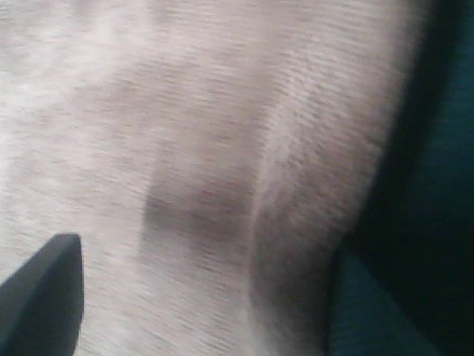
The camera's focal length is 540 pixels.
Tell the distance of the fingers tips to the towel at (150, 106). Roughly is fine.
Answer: Approximately 4 cm.
